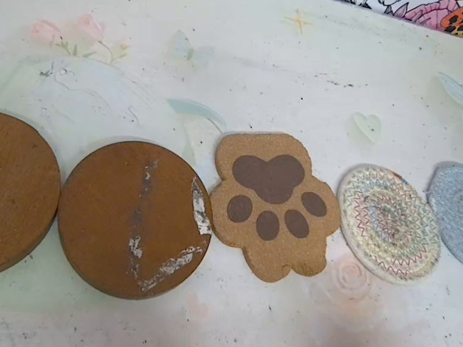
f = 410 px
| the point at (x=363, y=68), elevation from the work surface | 0.0 cm |
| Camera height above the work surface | 28.6 cm |
